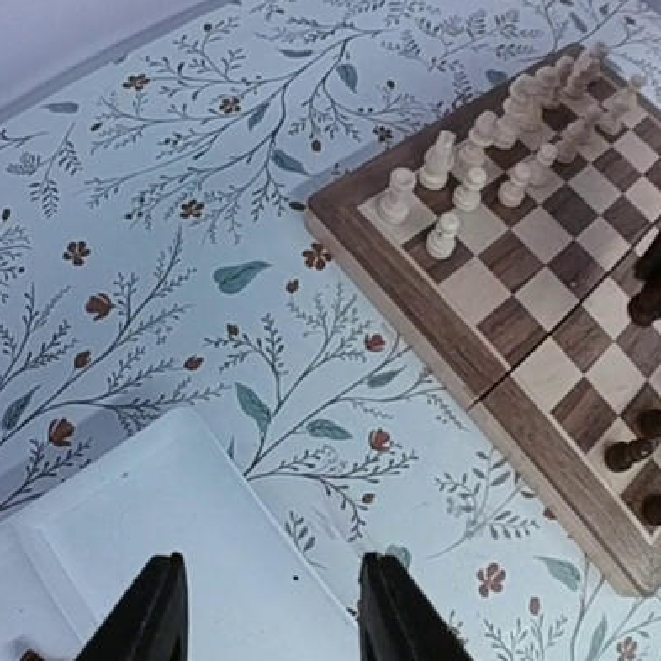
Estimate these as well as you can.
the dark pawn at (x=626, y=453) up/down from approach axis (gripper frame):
Down 3.4 inches
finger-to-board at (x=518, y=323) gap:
9.1 inches
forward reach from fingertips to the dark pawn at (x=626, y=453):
4.6 inches
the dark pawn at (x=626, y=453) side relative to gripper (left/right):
Right
